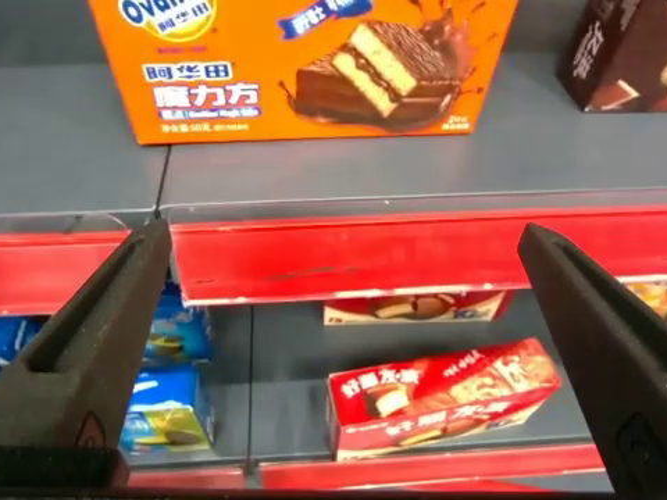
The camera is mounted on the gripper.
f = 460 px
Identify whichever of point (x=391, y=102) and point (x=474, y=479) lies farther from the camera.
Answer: point (x=474, y=479)
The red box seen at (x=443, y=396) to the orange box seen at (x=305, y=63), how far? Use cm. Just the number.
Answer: 36
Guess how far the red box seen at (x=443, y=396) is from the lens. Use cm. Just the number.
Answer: 45
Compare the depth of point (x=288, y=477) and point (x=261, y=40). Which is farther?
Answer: point (x=288, y=477)
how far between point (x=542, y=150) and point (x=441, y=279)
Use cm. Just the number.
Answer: 9
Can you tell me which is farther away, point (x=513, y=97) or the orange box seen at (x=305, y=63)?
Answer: point (x=513, y=97)
